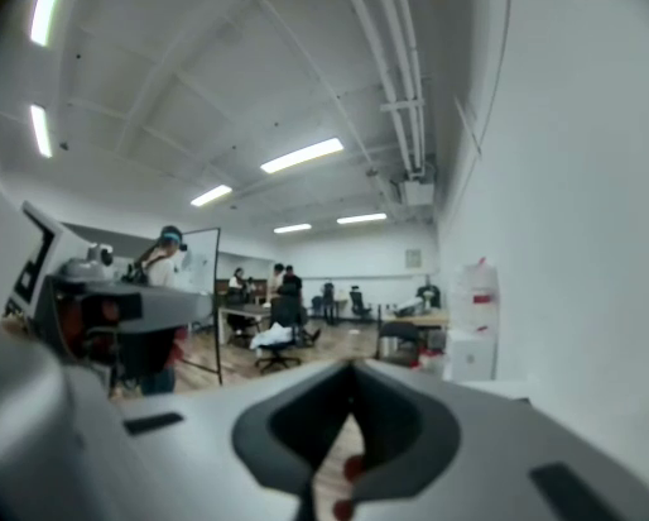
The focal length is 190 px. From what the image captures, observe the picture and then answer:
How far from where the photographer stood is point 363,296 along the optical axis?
19.669ft

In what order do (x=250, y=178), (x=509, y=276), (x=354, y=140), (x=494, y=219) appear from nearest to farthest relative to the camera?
(x=509, y=276)
(x=494, y=219)
(x=354, y=140)
(x=250, y=178)

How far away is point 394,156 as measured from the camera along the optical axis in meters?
2.918

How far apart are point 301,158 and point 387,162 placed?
5.174ft

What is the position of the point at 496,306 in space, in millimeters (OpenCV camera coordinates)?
(1069, 286, 870)

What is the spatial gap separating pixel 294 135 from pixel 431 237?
4.531m

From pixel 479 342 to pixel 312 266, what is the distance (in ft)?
20.070

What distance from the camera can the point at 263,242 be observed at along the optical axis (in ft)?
22.637

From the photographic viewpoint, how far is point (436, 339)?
3.019 metres

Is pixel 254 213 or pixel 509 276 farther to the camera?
pixel 254 213

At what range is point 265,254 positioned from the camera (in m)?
6.942

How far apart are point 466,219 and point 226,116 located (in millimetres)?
3559

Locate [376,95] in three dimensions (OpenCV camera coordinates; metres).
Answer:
(0.615, -2.191, 1.979)

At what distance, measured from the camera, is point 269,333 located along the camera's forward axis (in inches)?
102.12

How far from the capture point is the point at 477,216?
4.015 ft

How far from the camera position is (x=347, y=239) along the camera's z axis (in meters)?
6.314

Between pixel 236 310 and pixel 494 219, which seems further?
pixel 236 310

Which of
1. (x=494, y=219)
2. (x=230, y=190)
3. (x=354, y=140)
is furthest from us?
(x=230, y=190)

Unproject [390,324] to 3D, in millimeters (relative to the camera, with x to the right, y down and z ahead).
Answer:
(745, 730, 1984)

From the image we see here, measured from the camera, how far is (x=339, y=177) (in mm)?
3894

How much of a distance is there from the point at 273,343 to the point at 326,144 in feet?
8.462

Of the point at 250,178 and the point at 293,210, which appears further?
the point at 293,210

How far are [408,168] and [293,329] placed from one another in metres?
2.823
